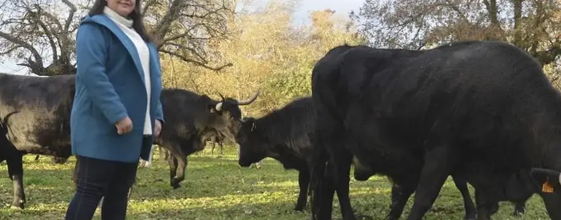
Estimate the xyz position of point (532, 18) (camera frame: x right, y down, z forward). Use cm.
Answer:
(209, -76, 470)

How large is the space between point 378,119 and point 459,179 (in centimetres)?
90

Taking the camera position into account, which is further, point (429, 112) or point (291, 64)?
point (291, 64)

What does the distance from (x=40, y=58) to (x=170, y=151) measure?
131 inches

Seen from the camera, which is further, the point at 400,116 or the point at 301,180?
the point at 301,180

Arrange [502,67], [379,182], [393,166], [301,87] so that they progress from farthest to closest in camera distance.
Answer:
[379,182]
[301,87]
[393,166]
[502,67]

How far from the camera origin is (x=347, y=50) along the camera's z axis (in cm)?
554

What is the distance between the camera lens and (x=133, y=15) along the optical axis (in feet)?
12.1

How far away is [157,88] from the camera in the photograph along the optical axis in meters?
3.69

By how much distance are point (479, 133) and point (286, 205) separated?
11.7 ft

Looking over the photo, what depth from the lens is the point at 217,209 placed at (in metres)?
6.22

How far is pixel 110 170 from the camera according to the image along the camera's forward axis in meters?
3.50

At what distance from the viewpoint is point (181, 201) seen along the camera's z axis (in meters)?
6.51

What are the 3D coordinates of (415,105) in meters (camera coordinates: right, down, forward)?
(1.10, -0.04, 4.68)

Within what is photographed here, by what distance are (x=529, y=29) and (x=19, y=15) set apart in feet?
13.9

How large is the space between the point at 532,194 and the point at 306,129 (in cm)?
362

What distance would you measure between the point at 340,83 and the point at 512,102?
1.77 metres

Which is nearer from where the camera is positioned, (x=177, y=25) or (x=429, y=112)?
(x=429, y=112)

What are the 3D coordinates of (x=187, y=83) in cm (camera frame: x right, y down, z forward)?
(-96, -27, 617)

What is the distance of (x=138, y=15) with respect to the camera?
3.71m

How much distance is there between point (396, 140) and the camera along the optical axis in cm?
486

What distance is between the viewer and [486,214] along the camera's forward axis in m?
4.38

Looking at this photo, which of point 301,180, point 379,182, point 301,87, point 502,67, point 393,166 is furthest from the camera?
point 379,182
